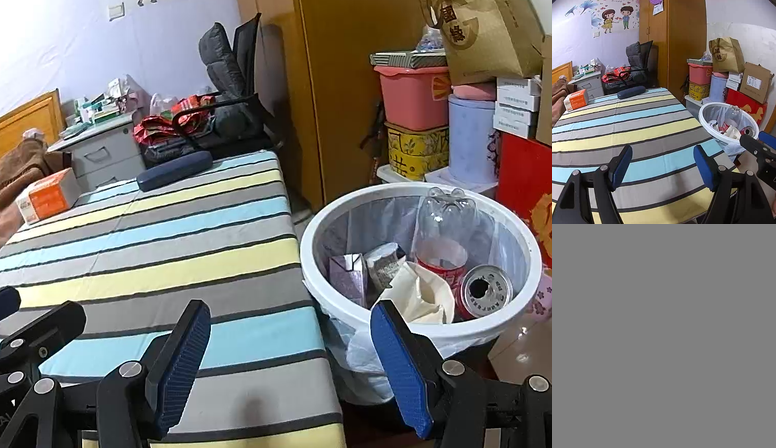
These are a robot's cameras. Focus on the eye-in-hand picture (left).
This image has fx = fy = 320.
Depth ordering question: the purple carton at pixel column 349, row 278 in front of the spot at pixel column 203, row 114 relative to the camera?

yep

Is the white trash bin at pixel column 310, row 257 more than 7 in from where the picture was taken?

yep

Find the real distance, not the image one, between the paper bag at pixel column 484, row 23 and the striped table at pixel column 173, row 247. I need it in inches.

approx. 31 in

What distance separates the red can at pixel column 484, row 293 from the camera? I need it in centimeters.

approx. 21 cm

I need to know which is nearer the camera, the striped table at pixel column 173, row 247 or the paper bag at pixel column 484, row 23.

the striped table

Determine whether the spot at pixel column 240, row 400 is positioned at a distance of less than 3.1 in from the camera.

nope

